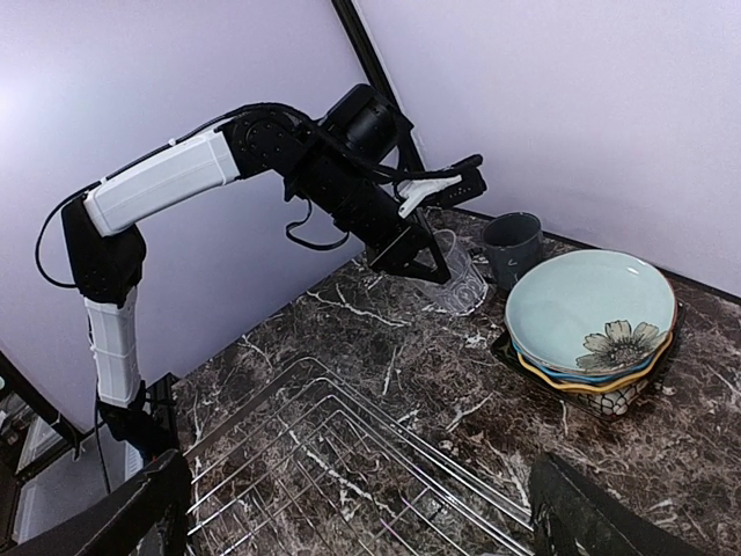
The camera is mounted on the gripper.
[request] the fingertips are the origin. camera axes are x forward, y right, z up. where is the flower, in cm?
[reply] (24.5, 26.8, -1.7)
